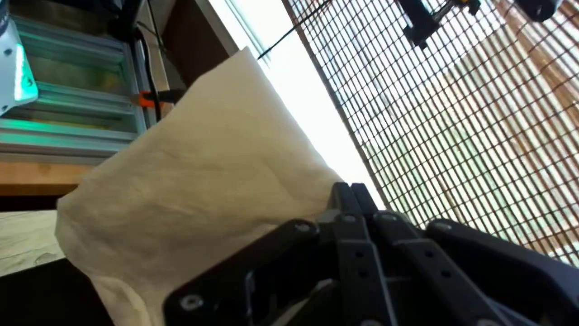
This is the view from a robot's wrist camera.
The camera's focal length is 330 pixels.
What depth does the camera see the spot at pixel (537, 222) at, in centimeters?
87.5 centimetres.
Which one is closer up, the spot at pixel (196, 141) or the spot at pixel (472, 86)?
The spot at pixel (196, 141).
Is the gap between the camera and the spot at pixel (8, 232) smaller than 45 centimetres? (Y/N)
N.
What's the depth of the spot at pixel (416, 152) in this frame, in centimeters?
104.8 centimetres.
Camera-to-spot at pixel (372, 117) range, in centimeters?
113.4 centimetres.
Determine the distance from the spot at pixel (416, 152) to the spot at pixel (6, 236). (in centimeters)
137.4 centimetres.
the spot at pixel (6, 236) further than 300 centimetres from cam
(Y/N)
N.
